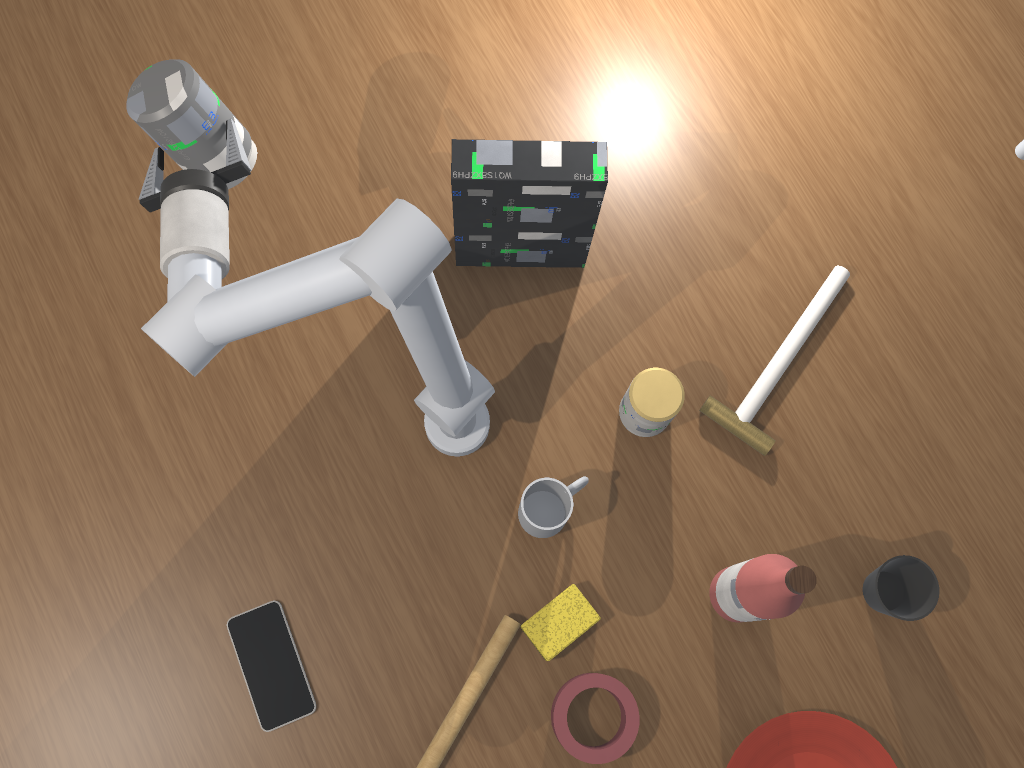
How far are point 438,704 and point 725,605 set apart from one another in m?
0.399

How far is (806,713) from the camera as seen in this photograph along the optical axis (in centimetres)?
137.7

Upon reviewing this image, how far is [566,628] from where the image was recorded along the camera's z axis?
137.8 cm

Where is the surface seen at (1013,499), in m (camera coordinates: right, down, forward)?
(0.707, 0.163, 1.475)

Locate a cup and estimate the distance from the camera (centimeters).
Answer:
(902, 588), 143.6 centimeters

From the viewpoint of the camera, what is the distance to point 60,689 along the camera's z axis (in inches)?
54.08

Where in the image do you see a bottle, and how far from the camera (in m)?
(761, 588), 1.218 m

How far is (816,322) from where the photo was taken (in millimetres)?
1510

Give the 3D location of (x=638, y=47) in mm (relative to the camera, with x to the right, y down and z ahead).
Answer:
(198, -526, 1635)

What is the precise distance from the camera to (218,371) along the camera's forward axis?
1.486 meters

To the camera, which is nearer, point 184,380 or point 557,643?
point 557,643

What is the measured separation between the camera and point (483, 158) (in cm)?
126.1

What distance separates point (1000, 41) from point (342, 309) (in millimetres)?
1117

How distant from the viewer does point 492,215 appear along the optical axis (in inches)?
53.42

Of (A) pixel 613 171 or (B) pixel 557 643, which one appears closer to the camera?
(B) pixel 557 643

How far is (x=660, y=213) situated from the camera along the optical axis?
61.68 inches

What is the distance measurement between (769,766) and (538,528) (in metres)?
0.439

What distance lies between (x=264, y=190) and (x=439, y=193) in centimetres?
26.0

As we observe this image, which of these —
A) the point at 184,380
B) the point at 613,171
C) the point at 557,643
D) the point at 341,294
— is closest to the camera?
the point at 341,294
